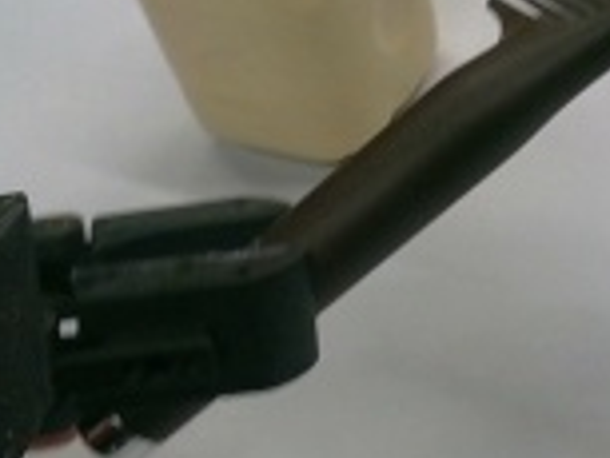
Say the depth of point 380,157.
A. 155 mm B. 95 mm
A.
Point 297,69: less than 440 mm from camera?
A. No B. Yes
B.
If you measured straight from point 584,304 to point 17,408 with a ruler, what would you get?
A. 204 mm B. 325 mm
A.
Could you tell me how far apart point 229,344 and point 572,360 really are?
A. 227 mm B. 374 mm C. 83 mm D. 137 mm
D.
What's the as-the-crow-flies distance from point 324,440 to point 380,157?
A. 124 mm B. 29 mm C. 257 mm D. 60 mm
A.
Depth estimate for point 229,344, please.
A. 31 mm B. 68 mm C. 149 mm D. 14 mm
C.
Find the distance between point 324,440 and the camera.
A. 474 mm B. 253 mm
B.
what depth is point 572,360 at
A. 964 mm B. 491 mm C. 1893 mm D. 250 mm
D.
